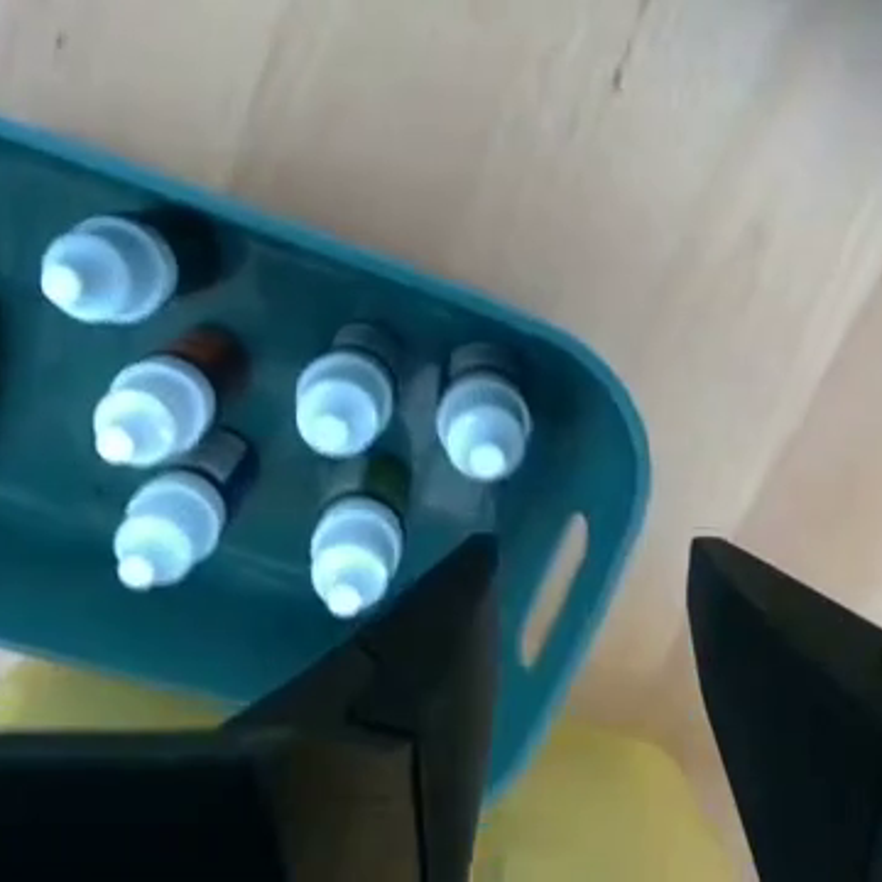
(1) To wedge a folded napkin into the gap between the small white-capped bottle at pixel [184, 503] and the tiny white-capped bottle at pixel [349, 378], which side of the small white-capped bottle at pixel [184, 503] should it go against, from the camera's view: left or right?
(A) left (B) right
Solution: B
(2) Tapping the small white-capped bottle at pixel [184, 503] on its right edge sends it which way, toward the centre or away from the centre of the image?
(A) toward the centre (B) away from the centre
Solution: B
